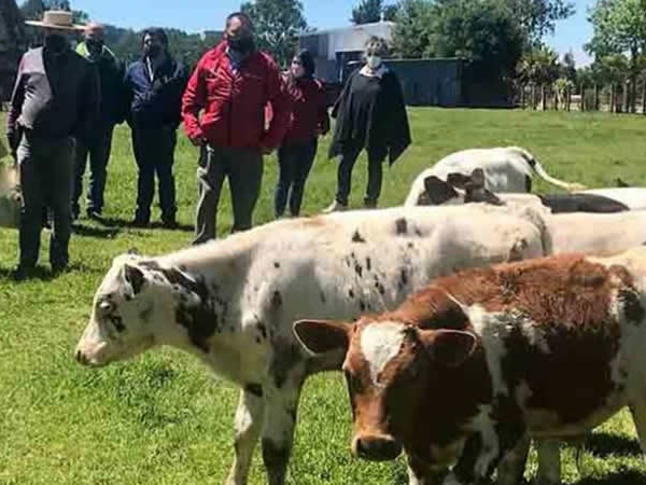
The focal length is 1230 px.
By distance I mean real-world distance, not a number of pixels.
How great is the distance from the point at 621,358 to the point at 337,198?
1069 cm

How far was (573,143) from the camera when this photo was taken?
103 feet

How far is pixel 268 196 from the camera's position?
18374 millimetres

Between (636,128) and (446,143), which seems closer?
(446,143)

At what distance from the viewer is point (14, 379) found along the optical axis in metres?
8.87

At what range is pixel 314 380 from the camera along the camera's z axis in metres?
8.90

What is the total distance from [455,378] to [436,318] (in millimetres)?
275

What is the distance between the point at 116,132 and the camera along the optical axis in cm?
3469

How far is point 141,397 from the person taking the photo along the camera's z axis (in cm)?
848

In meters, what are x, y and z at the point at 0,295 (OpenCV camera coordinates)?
(-2.99, 0.49, 11.48)

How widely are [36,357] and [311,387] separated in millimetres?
2251

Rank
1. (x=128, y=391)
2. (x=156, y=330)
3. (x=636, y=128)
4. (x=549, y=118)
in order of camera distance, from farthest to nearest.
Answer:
(x=549, y=118)
(x=636, y=128)
(x=128, y=391)
(x=156, y=330)

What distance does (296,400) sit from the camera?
21.7 ft

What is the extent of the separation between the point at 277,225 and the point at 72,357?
3.04 m

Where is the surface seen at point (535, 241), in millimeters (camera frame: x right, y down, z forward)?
(1224, -3, 7075)

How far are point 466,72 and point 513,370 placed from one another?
6892 centimetres

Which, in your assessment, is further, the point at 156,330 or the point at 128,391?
the point at 128,391

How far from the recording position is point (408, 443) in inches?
206

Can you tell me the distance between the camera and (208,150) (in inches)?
440

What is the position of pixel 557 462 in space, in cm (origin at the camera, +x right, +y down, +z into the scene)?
(128, 120, 671)

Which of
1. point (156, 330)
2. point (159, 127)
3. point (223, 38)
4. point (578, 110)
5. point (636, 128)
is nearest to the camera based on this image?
point (156, 330)

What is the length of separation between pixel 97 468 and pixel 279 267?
1.63m
